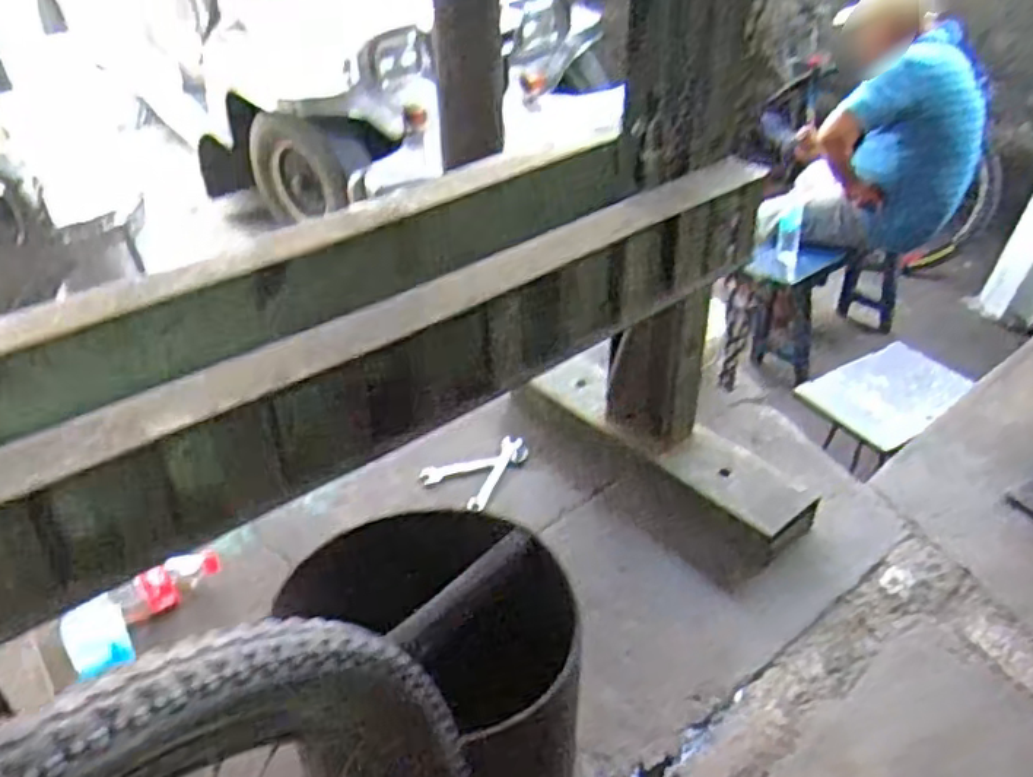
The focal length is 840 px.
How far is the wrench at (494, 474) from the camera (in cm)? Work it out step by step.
Edge pixels: (519, 437), (478, 511)
True size across the line of sight ≈ 14.1 cm
Size in the image = √((519 − 478)² + (511 − 437)²) = 85 px
Distance from the camera = focal length × true size ÷ size in the image = 840 × 14.1 ÷ 85 = 139.3 cm
